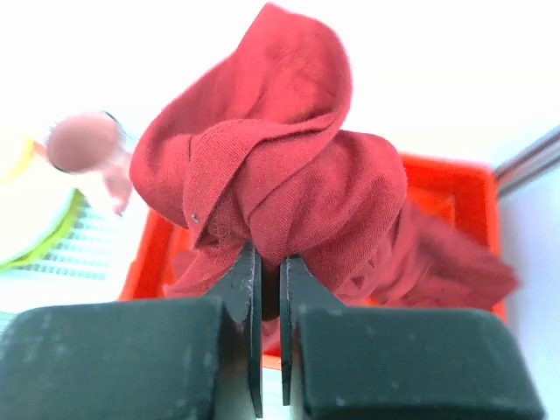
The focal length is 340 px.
> Does the spot at pixel (x=360, y=193) appear closer to the camera than the spot at pixel (x=358, y=87) in this picture?
Yes.
> Q: distance between the spot at pixel (x=424, y=133) and the spot at pixel (x=528, y=351)? Tell me briefly.
Around 44.0 cm, point to point.
> Checking: how far is the spot at pixel (x=227, y=297) from my camera right now? Tell me briefly.
Around 8.5 cm.
> Compute the depth of the spot at pixel (x=234, y=98) in camera coordinates. Tell me briefly.
14.8 cm.
> Which has more distance from the camera: the spot at pixel (x=424, y=133) or the spot at pixel (x=528, y=351)? Tell me briefly.
The spot at pixel (x=424, y=133) is the more distant one.
> Say the depth of the spot at pixel (x=259, y=192). Tell me briefly.
The camera is 11.3 cm from the spot at pixel (x=259, y=192).
> What's the 3D distance the spot at pixel (x=360, y=193) to the spot at pixel (x=259, y=192)? Tell me briefly.
Best guess: 3.6 cm.
